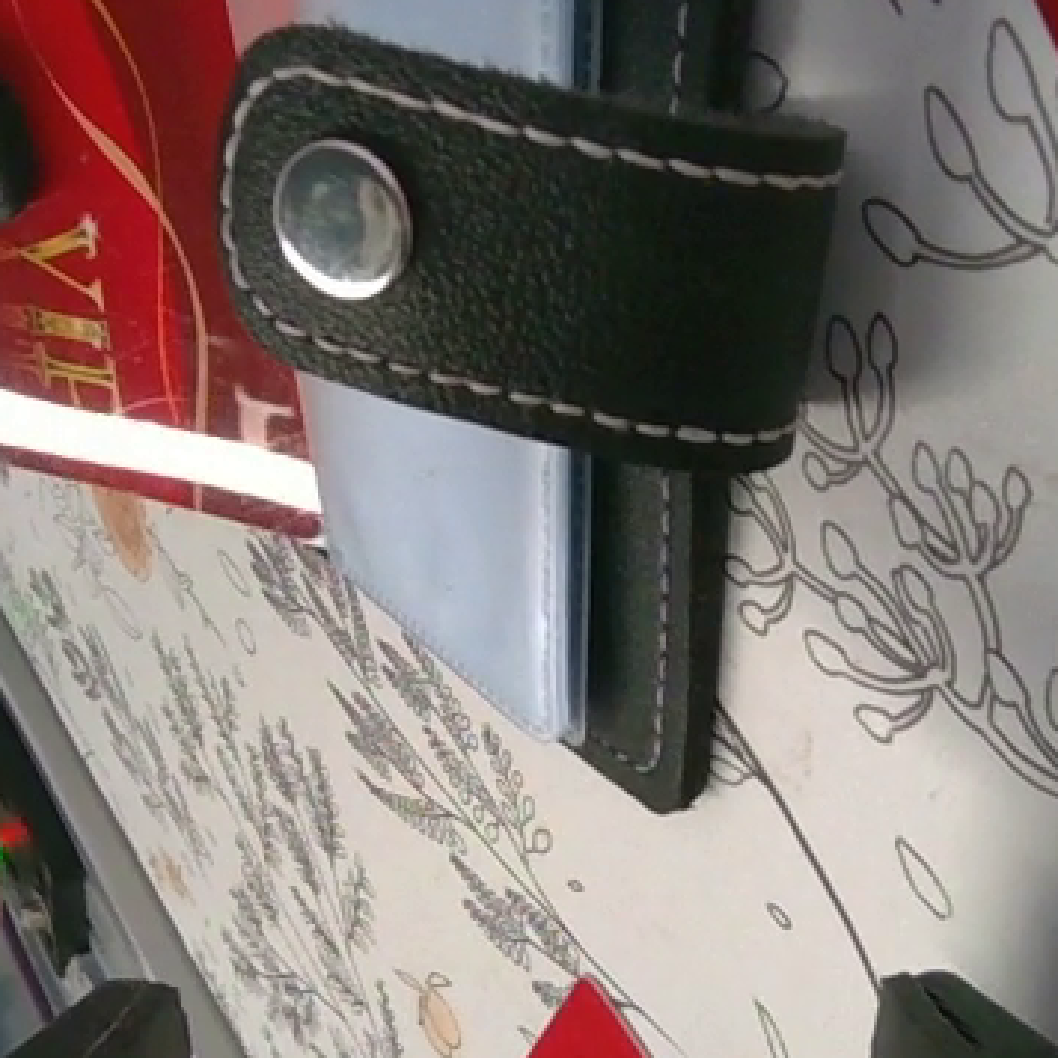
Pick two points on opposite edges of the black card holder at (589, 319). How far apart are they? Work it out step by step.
Real span ≈ 3.8 cm
Opposite edges: (224, 257), (807, 355)
Span in the image = √((807 - 224)² + (355 - 257)²) = 591 px
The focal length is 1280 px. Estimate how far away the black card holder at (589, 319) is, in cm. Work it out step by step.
Depth = focal length · real span / span in the image = 1280 · 3.8 / 591 = 8.2 cm
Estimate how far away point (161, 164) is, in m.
0.140
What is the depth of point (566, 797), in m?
0.142
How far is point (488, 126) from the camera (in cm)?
7.1
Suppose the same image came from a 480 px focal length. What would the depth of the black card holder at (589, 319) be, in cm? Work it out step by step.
Depth = focal length · real span / span in the image = 480 · 3.8 / 591 = 3.1 cm
